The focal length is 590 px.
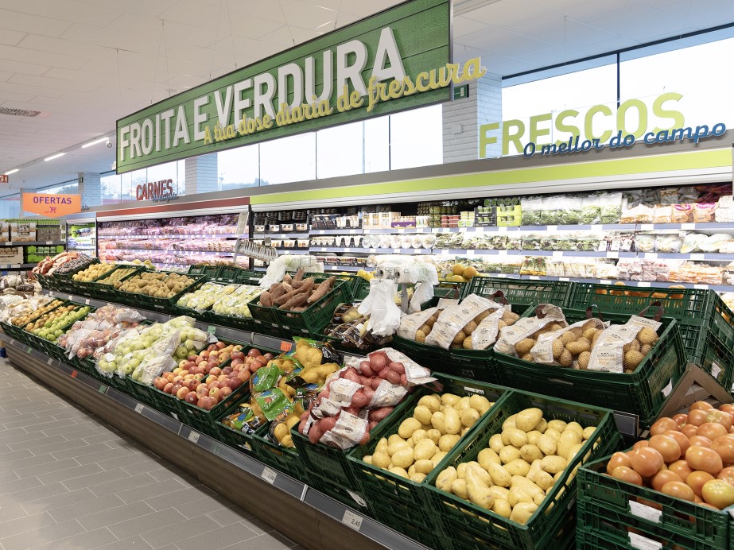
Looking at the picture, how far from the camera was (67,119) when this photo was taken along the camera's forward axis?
1149cm

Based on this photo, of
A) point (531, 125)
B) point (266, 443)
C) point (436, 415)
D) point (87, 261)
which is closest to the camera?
point (436, 415)

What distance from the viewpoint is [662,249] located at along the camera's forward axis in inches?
204

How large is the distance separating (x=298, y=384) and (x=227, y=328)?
1255mm

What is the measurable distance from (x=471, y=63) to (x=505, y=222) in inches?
126

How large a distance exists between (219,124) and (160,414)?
7.64 ft

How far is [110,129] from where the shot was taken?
41.2 ft

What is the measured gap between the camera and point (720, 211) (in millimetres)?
4768

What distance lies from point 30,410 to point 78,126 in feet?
28.6

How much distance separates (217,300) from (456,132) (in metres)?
5.91

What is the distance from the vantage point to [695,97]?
7.26 meters

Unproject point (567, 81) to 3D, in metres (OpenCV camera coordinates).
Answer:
(3.00, -2.92, 9.04)

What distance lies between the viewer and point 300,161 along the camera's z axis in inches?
478

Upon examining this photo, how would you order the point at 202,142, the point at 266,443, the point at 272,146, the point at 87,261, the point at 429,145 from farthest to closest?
the point at 272,146 > the point at 429,145 > the point at 87,261 > the point at 202,142 > the point at 266,443

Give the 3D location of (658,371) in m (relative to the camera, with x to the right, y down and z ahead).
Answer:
(1.04, 0.35, 2.18)

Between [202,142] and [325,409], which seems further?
[202,142]

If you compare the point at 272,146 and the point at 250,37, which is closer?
the point at 250,37

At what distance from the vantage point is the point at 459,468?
6.98ft

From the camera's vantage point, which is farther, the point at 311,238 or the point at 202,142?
the point at 311,238

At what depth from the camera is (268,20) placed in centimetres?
681

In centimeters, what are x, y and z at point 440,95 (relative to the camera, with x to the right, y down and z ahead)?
(39, -96, 317)

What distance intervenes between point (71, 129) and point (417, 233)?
910cm

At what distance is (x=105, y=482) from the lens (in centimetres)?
368
